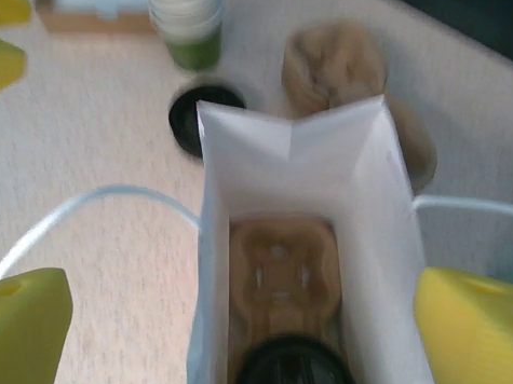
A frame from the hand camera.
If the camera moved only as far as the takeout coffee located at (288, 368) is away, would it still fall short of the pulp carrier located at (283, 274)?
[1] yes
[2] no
[1] yes
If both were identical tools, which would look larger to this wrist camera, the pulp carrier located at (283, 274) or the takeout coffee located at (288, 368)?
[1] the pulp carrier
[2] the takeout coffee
[2] the takeout coffee
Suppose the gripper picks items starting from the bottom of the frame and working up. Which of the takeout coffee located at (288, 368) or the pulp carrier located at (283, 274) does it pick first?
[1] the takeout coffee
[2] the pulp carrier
[1] the takeout coffee
